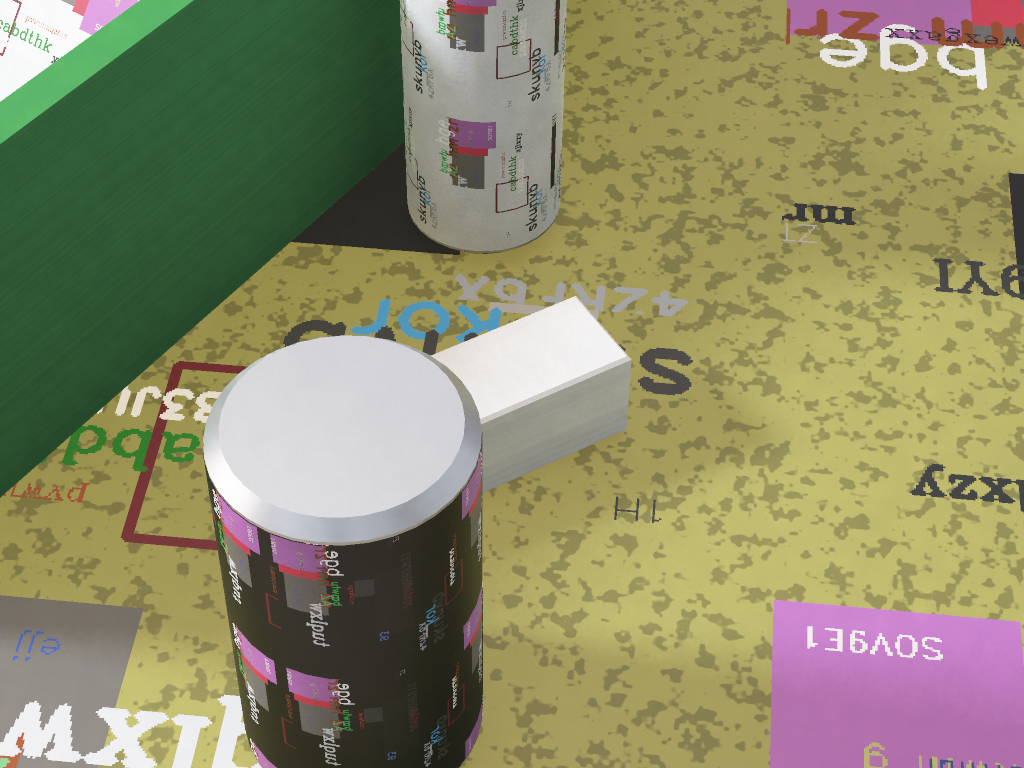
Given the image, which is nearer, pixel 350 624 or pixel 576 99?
pixel 350 624

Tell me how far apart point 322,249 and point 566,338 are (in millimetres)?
116

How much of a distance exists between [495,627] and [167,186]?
0.169 metres

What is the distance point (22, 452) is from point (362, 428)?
0.601ft

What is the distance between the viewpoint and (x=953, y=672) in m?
0.585

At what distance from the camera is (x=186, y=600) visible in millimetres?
600

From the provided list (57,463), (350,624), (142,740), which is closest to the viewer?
(350,624)

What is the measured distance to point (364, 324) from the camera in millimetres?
679

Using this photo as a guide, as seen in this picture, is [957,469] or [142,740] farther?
[957,469]

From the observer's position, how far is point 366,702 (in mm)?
510

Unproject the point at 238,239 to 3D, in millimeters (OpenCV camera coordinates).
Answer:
(-90, -48, 677)

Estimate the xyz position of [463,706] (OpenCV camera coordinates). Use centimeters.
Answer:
(-1.3, 8.5, 53.9)

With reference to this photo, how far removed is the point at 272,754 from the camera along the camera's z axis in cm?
54.2

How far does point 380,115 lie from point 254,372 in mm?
244

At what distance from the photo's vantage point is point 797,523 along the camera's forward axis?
2.040ft

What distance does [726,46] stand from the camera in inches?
30.84

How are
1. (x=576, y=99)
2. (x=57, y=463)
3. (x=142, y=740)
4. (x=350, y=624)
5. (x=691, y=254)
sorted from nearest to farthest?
(x=350, y=624)
(x=142, y=740)
(x=57, y=463)
(x=691, y=254)
(x=576, y=99)

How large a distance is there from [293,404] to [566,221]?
0.245m

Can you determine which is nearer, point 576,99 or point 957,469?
point 957,469

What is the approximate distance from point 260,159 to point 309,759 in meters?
0.220

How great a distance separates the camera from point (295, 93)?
66.8cm

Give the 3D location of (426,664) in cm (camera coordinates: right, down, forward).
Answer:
(-2.1, 7.0, 50.9)

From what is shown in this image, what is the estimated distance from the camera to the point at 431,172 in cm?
67.9
